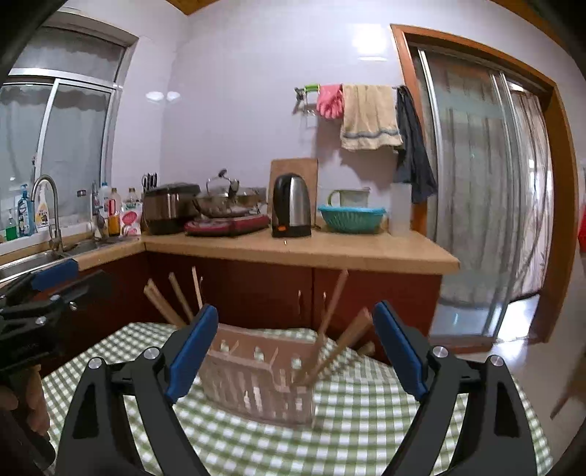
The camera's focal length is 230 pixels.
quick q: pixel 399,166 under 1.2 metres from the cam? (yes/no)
yes
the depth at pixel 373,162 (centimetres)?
101.8 centimetres
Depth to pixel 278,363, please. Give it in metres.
0.301 metres
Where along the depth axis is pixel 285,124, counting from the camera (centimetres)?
109.9 centimetres
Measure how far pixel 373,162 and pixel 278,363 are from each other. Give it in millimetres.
1022 millimetres
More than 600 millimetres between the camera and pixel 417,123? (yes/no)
yes
